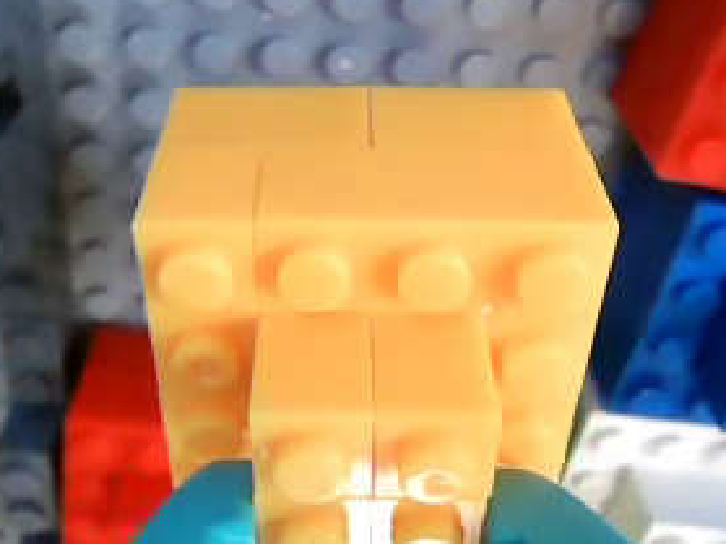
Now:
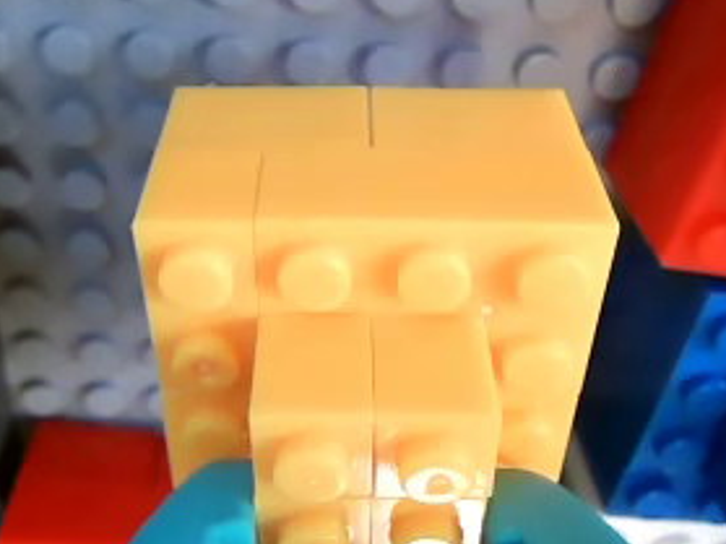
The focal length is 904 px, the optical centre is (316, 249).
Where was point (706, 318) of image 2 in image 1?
[695, 226]
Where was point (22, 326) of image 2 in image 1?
[89, 236]
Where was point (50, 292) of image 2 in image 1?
[116, 205]
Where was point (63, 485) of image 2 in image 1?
[120, 376]
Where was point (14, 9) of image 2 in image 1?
out of view
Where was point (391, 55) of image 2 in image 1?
out of view
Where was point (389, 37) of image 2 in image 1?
out of view
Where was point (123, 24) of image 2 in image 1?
out of view
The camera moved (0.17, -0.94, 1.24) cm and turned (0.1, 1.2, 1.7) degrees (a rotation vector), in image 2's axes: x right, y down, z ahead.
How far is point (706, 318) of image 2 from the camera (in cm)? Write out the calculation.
Same point in image 1: (695, 226)
Lens distortion: small
With the camera's turn undone = (695, 226) rotated by (-0.1, -1.2, -1.7) degrees = (672, 217)
Parallax in y = 217 − 318 = -101 px
Pixels from centre = 217 − 249 = -32 px
Depth = (focal length × move down − pixels from centre × move ahead) / parallax = (904 × (-0.94) − (-32) × 1.24) / (-101) = (-849.76 − (-39.68)) / (-101) = -810.08 / (-101) = 8.0 cm
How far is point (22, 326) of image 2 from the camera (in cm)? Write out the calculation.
Same point in image 1: (89, 236)
Lens distortion: small
With the camera's turn undone = (89, 236) rotated by (-0.1, -1.2, -1.7) degrees = (69, 245)
Parallax in y = 245 − 326 = -81 px
Pixels from centre = 245 − 249 = -4 px
Depth = (focal length × move down − pixels from centre × move ahead) / parallax = (904 × (-0.94) − (-4) × 1.24) / (-81) = (-849.76 − (-4.96)) / (-81) = -844.8 / (-81) = 10.4 cm
